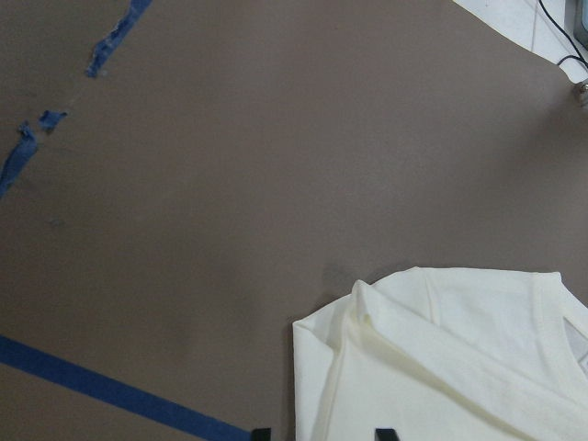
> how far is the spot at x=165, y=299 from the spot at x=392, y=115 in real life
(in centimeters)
Estimated: 21.2 cm.
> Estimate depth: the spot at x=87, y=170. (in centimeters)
I'd estimate 22.7 cm.
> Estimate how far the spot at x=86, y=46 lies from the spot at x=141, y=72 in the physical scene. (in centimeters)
Looks like 3.3 cm.
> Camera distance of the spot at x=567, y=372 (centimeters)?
The depth is 30.6 cm.
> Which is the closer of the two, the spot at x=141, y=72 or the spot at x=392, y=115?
It looks like the spot at x=141, y=72 is nearer.
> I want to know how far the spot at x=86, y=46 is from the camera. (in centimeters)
24.9 cm, roughly.
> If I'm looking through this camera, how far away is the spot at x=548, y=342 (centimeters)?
I'd say 30.9 cm.
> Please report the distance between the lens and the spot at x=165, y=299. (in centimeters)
Its depth is about 22.0 cm.
